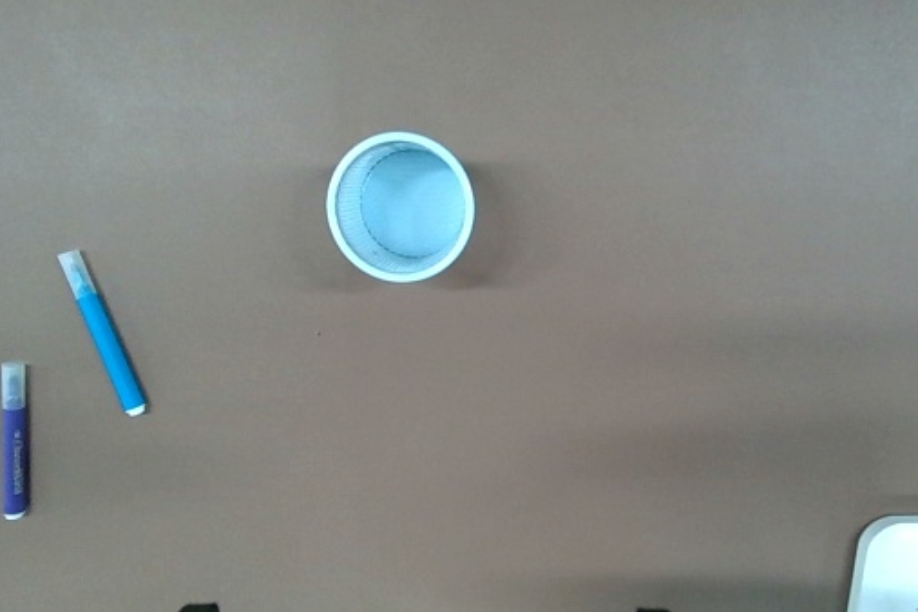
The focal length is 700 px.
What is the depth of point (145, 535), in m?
0.587
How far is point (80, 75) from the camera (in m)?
0.495
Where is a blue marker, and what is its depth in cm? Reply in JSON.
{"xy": [102, 330], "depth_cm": 53.3}
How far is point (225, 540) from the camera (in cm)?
58.9
